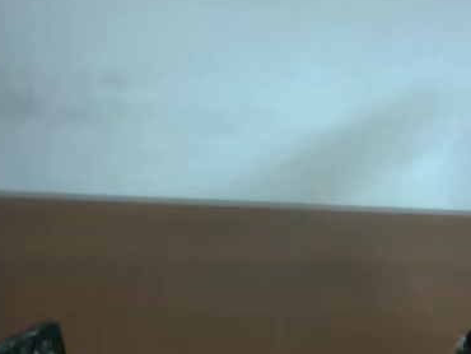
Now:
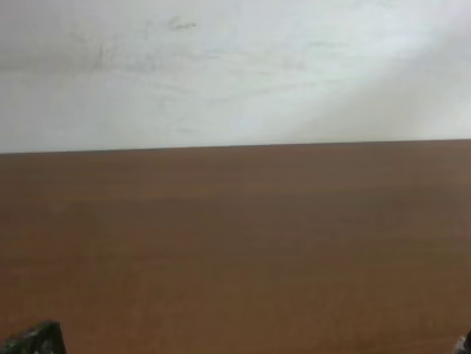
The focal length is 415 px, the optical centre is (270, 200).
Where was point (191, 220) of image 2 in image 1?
[104, 279]
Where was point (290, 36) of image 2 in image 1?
[223, 101]
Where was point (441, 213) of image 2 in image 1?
[346, 283]
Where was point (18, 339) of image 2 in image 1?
on the gripper
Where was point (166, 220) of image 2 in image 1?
[78, 277]
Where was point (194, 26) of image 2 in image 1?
[129, 81]
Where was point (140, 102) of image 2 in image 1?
[67, 147]
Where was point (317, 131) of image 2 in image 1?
[243, 190]
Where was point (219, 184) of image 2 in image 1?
[139, 239]
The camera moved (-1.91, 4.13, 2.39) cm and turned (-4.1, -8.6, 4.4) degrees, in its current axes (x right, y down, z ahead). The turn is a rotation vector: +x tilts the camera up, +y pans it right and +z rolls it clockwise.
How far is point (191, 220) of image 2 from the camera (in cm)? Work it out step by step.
Same point in image 1: (104, 279)
Lens distortion: small
With the camera's turn undone = (104, 279) rotated by (4.1, 8.6, -4.4) degrees = (179, 255)
Parallax in y = 255 − 220 = 35 px
Pixels from centre = 255 − 200 = 55 px
Depth = (focal length × move down − pixels from centre × move ahead) / parallax = (415 × 4.13 − 55 × 2.39) / 35 = (1713.95 − 131.45) / 35 = 1582.5 / 35 = 45.2 cm
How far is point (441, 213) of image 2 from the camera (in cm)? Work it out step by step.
Same point in image 1: (346, 283)
Lens distortion: small
With the camera's turn undone = (346, 283) rotated by (4.1, 8.6, -4.4) degrees = (417, 247)
Parallax in y = 247 − 213 = 34 px
Pixels from centre = 247 − 200 = 47 px
Depth = (focal length × move down − pixels from centre × move ahead) / parallax = (415 × 4.13 − 47 × 2.39) / 34 = (1713.95 − 112.33) / 34 = 1601.62 / 34 = 47.1 cm
